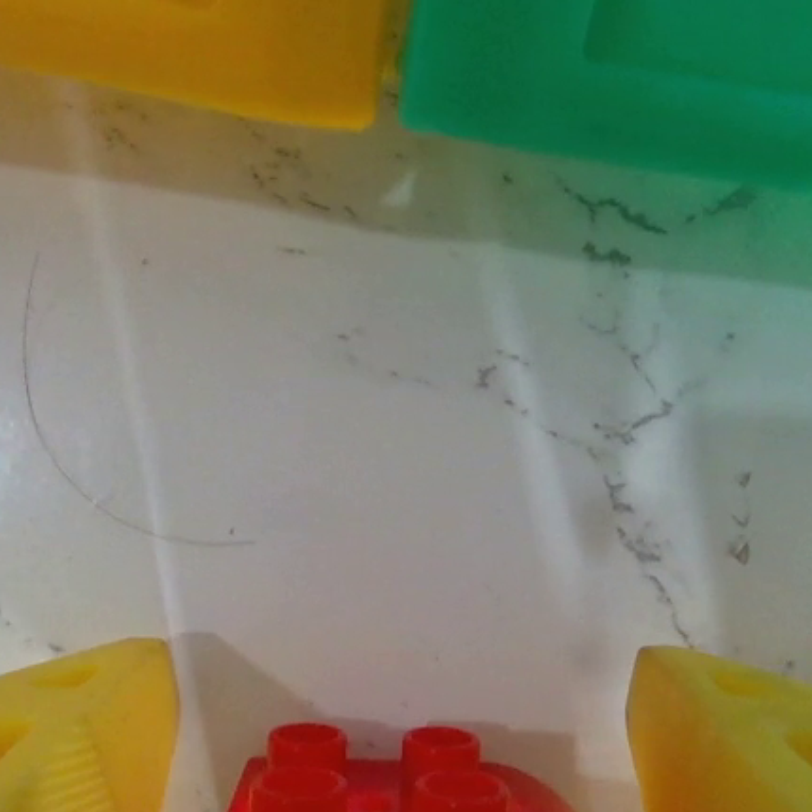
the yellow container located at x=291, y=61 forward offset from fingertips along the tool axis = 1.0 cm
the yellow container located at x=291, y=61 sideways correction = 1.1 cm left
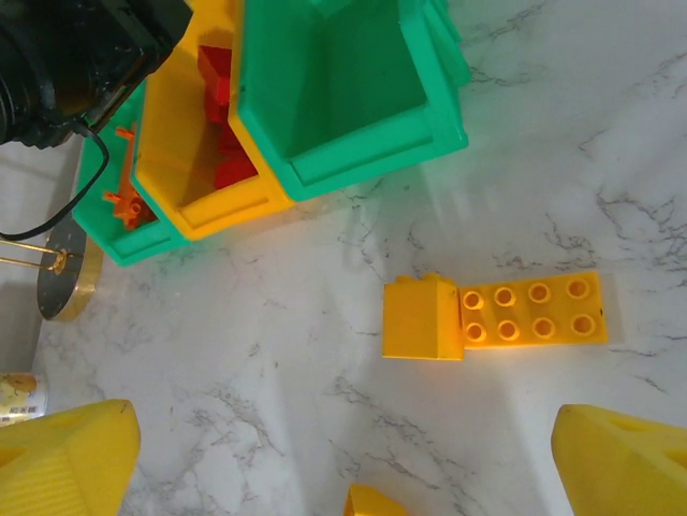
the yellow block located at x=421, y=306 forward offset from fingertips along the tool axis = 11.2 cm
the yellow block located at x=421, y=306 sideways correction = 3.7 cm right
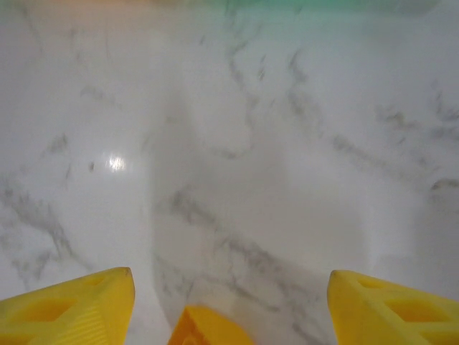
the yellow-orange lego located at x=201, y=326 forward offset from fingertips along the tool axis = 2.6 cm
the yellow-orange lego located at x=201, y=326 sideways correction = 1.5 cm left
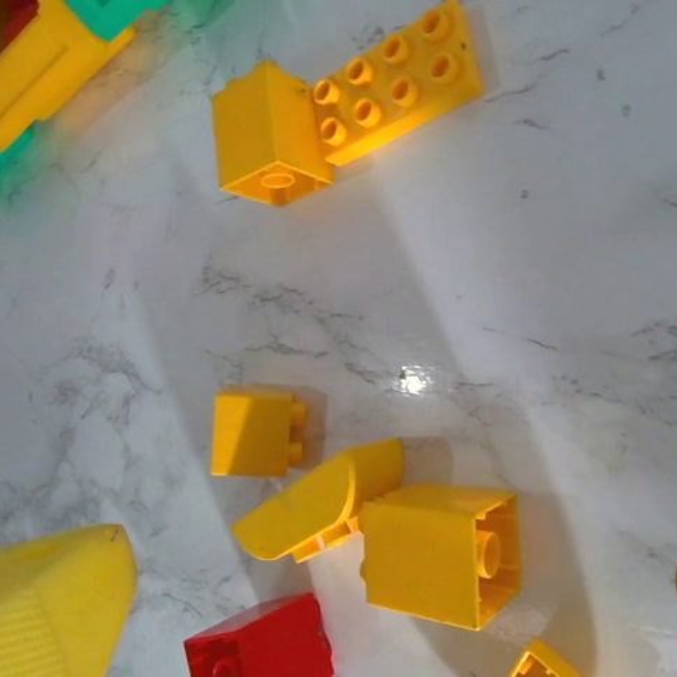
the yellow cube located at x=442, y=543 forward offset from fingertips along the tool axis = 4.9 cm
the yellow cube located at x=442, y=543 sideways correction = 1.0 cm right
